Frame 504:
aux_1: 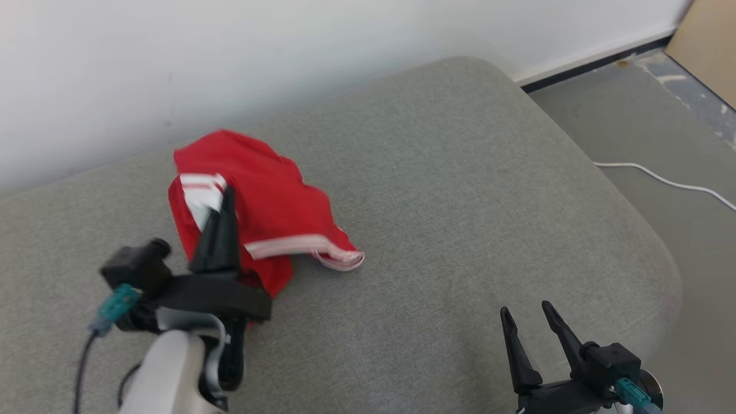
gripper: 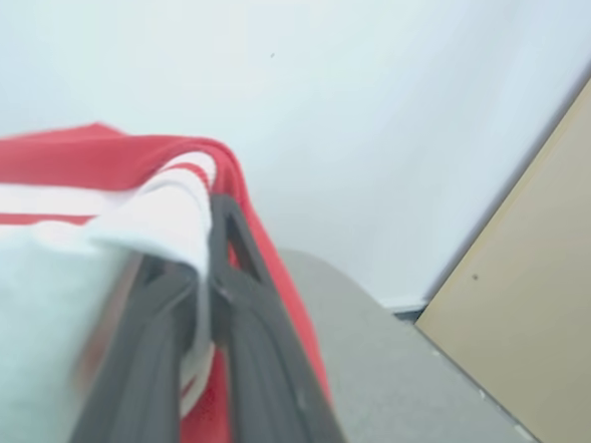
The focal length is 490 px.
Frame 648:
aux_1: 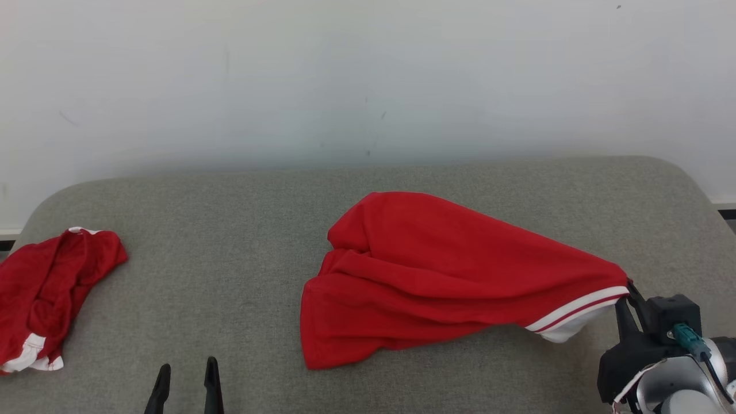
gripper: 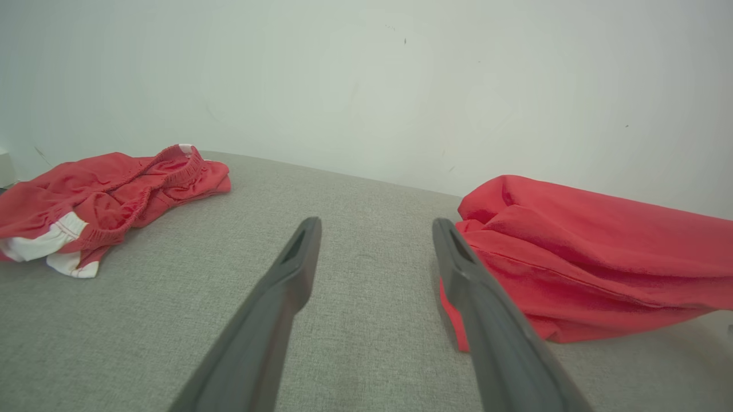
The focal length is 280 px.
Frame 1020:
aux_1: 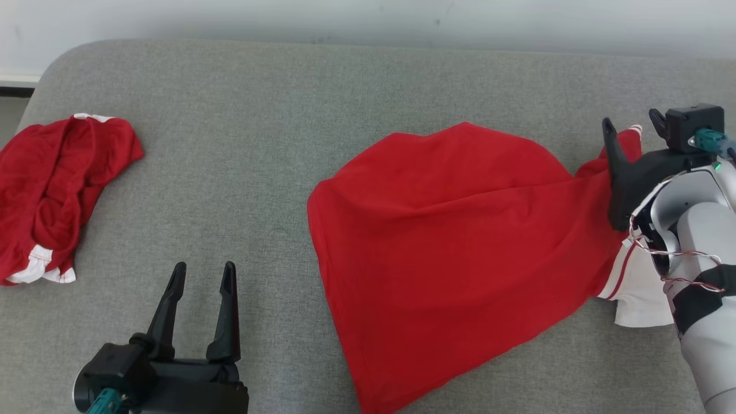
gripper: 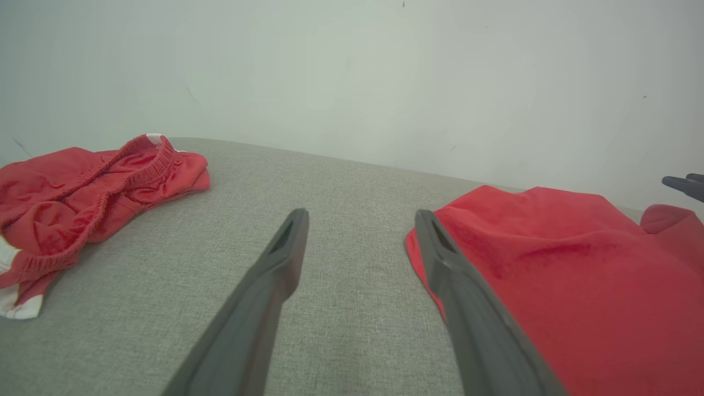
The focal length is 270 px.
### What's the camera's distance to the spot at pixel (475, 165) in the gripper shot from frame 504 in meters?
1.177m

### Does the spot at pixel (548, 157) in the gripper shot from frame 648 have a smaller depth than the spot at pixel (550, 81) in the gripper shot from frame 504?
Yes

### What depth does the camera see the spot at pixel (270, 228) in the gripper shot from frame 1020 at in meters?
0.257m

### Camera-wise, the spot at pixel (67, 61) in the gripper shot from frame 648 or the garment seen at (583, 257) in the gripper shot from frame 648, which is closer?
The garment seen at (583, 257) in the gripper shot from frame 648

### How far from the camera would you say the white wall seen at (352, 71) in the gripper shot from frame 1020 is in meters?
0.544m

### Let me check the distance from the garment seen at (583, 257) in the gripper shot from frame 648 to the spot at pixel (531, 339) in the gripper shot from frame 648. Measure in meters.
0.269m

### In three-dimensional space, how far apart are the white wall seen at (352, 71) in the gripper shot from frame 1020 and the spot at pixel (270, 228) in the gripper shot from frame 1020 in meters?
0.424m

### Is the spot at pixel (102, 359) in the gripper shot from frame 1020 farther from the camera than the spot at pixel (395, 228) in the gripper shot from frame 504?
No

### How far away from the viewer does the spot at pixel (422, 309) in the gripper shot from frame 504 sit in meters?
1.448m

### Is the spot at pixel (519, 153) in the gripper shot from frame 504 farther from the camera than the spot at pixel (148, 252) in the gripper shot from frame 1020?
Yes

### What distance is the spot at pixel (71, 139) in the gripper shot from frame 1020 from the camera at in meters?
0.608m

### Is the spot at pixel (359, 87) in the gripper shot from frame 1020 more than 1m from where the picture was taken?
No

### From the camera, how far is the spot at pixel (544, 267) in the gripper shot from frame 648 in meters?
0.259m

